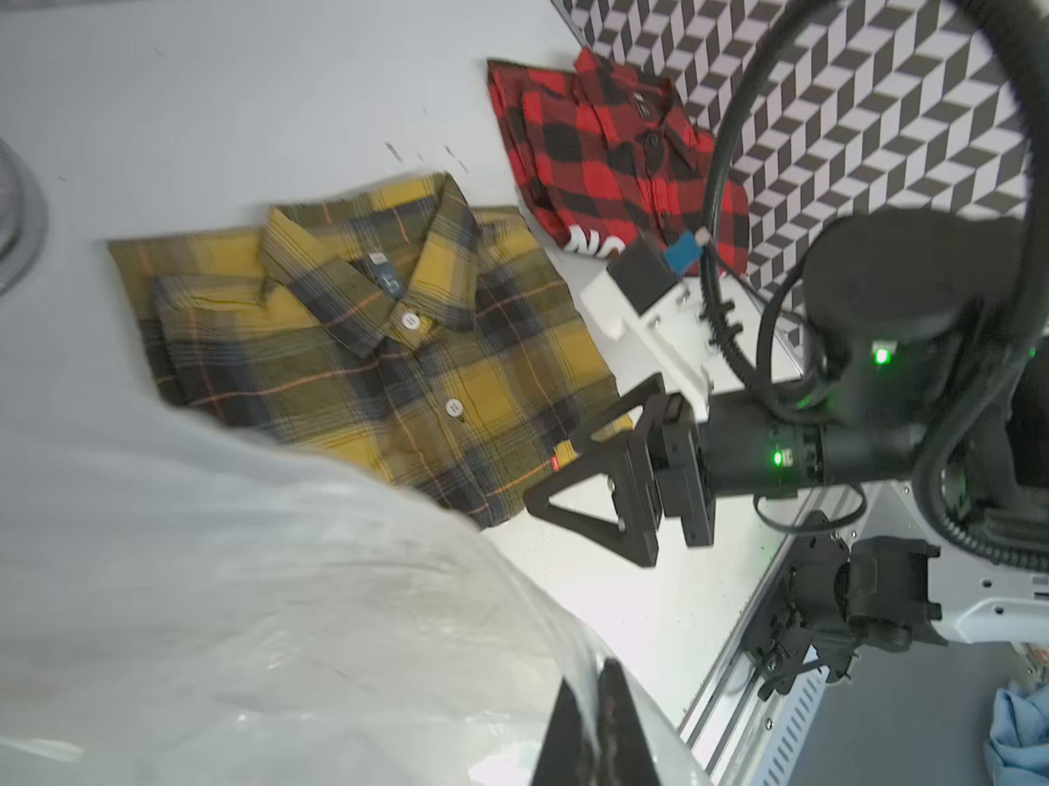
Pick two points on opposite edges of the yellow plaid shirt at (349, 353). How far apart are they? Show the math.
Physical size ~ 22.6 cm
Edges: (312, 448), (419, 179)
Size in pixels = sqrt((419 - 312)**2 + (448 - 179)**2) = 289 px
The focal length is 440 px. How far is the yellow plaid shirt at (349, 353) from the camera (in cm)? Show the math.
Depth = focal length * physical size / size in pixels = 440 * 22.6 / 289 = 34.4 cm
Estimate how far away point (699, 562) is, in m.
0.46
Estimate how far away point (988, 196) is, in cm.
44.7
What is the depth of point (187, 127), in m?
0.34
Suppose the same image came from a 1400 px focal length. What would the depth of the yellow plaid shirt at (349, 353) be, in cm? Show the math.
Depth = focal length * physical size / size in pixels = 1400 * 22.6 / 289 = 109.5 cm
